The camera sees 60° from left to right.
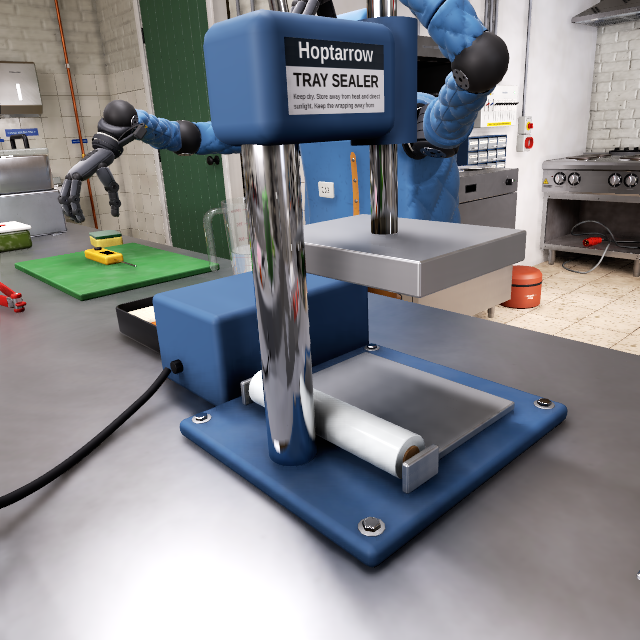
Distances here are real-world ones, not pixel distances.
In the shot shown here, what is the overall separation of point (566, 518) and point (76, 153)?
466.8 cm

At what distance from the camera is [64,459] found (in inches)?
18.93

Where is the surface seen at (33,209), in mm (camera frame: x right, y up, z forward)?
(-837, 323, 1629)

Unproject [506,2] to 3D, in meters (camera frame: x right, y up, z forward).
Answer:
(1.222, 2.080, 3.654)

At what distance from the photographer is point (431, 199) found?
1.372 metres

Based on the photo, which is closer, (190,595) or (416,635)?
(416,635)

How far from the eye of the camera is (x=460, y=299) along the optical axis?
3.031 metres

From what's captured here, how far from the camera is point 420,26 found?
3.159 m

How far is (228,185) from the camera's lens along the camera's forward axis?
3.282 meters

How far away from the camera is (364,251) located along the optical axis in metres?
0.394

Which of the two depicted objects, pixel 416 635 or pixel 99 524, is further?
pixel 99 524

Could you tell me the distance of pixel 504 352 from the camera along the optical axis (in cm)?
65.5

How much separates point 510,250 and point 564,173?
4.383 metres

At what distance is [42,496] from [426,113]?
3.400 feet

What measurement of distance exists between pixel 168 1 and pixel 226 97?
352.3 centimetres

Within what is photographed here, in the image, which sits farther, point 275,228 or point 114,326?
point 114,326

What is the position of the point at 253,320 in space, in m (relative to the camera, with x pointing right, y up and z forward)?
(-0.064, 0.000, 0.541)

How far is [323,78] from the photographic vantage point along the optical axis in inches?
13.51

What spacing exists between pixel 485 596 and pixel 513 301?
3.489 meters

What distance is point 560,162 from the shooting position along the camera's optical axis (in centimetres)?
428.9

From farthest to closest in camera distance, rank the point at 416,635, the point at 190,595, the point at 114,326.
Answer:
the point at 114,326
the point at 190,595
the point at 416,635

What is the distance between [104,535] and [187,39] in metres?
3.424

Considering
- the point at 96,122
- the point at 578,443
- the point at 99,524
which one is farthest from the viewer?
the point at 96,122
